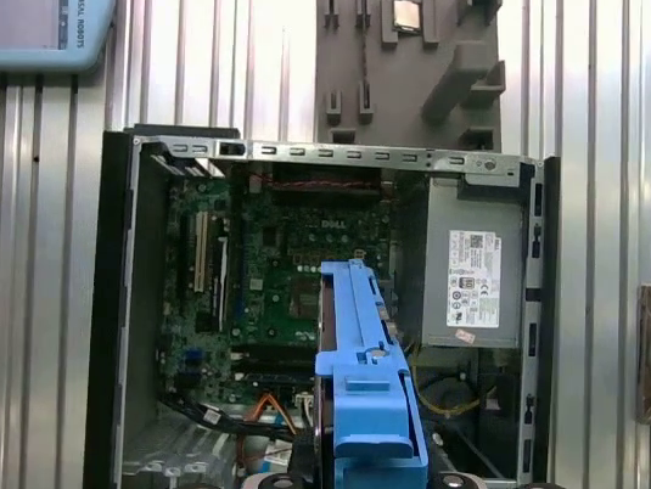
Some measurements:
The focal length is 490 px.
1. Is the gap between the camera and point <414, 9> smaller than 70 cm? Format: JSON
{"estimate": true}
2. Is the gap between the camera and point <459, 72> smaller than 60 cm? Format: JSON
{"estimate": true}
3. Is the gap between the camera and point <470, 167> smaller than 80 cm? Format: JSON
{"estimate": true}
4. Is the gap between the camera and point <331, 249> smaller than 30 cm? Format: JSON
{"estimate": false}
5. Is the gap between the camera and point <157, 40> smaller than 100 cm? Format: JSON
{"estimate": true}
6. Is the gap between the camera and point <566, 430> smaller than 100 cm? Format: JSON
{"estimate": true}
